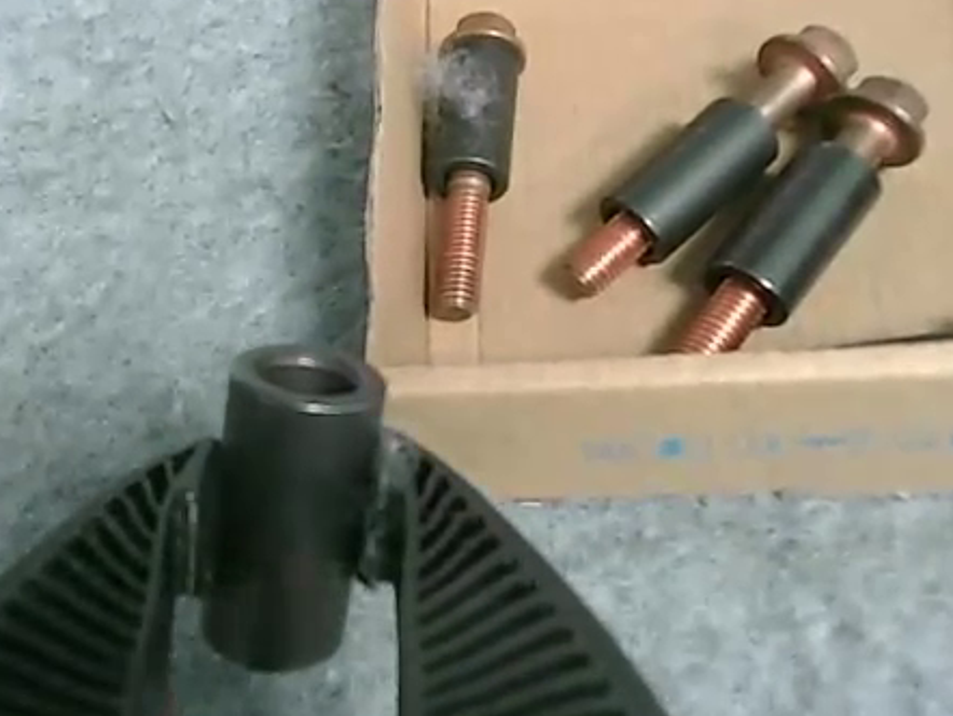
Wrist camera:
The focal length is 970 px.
Give an estimate of the overall length of the dark sleeve. Use centimeters.
about 4.0 centimeters
How wide does the hand have to open to take the dark sleeve? Use centimeters.
about 2.3 centimeters
From this vantage point, how far off is the dark sleeve? Use centimeters.
about 11.5 centimeters
